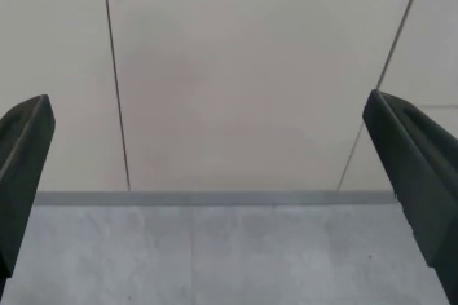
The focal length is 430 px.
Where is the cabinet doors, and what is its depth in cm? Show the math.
Location: (194, 18)
Edges: (115, 39), (391, 39)
Size in pixels = 391 - 115 = 276 px
True size ≈ 37.9 cm
Distance = focal length · true size / size in pixels = 430 · 37.9 / 276 = 59.0 cm
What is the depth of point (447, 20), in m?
0.563
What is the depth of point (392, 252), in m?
0.799
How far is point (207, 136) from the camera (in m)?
0.706
